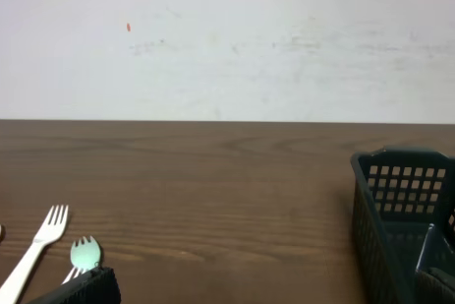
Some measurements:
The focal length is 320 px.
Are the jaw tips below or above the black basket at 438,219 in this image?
below
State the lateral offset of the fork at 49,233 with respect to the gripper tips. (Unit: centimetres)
left: 23.1
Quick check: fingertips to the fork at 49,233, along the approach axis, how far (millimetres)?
207
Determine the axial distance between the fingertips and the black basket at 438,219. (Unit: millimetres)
235
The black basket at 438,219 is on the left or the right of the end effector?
right
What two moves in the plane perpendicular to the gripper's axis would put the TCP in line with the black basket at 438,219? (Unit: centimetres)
right: 20.4, down: 13.9
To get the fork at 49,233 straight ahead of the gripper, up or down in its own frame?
down
